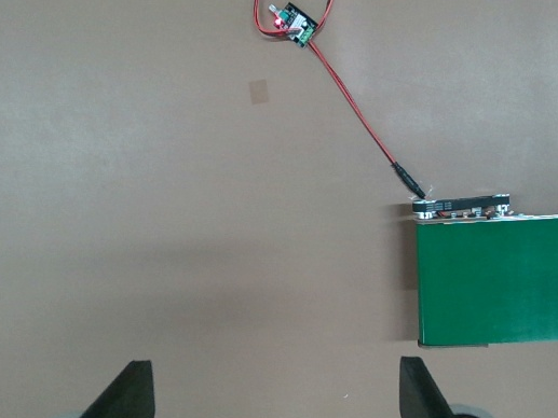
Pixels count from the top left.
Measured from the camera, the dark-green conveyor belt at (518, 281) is 0.471 m away.
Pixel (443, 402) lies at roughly 0.115 m from the camera.
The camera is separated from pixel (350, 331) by 0.574 m.
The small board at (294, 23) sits 0.530 m from the camera.
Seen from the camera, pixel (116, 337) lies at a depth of 0.617 m.
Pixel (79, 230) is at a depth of 0.607 m.
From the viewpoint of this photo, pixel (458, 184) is 0.534 m away.
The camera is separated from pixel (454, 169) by 0.533 m.
